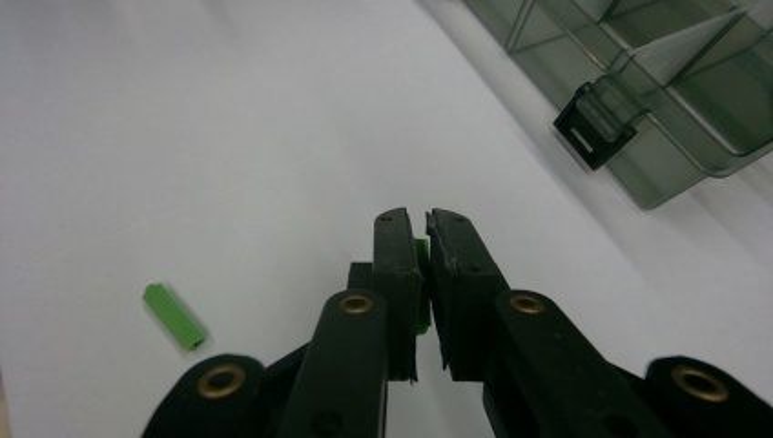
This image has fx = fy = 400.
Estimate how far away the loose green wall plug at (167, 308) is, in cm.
13.2
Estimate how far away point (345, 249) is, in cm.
14.3
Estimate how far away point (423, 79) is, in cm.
18.0
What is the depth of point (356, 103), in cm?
17.1
